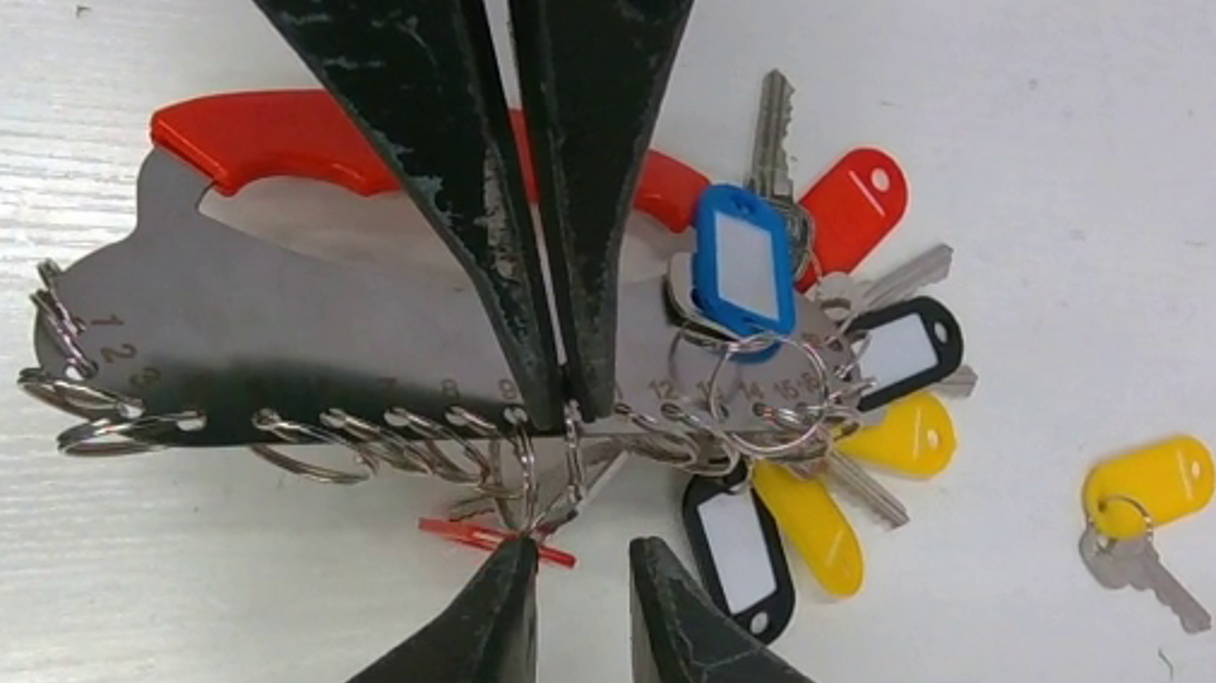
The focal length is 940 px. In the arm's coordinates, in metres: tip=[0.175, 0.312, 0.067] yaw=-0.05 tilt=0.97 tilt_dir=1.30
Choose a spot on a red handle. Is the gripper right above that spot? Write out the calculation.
Red handle: pixel (246, 138)
Spot straight below the gripper: (500, 537)
Offset right in the image: about -0.054 m
Offset up in the image: about 0.070 m
Image right, in the arm's axes = (cos(yaw), sin(yaw)) = (cos(-0.05), sin(-0.05)) = (0.999, -0.050)
Image up, in the arm's axes = (-sin(yaw), cos(yaw)) = (0.050, 0.999)
Move = offset right * image right + offset up * image up = -0.054 * (0.999, -0.050) + 0.070 * (0.050, 0.999) = (-0.050, 0.073) m
Goal = tip + move = (0.175, 0.312) + (-0.050, 0.073) = (0.125, 0.385) m
Length of the move = sqrt((-0.050)^2 + 0.073^2) = 0.088 m
Lined up (within 0.02 m)? 0.088 >= 0.02, so no
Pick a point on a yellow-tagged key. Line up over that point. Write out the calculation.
Yellow-tagged key: pixel (1137, 491)
Spot straight below the gripper: (500, 537)
Offset right in the image: about 0.178 m
Offset up in the image: about 0.011 m
Image right, in the arm's axes = (cos(yaw), sin(yaw)) = (cos(-0.05), sin(-0.05)) = (0.999, -0.050)
Image up, in the arm's axes = (-sin(yaw), cos(yaw)) = (0.050, 0.999)
Move = offset right * image right + offset up * image up = 0.178 * (0.999, -0.050) + 0.011 * (0.050, 0.999) = (0.178, 0.002) m
Goal = tip + move = (0.175, 0.312) + (0.178, 0.002) = (0.353, 0.314) m
Length of the move = sqrt(0.178^2 + 0.002^2) = 0.178 m
Already lined up (within 0.02 m)? 0.178 >= 0.02, so no
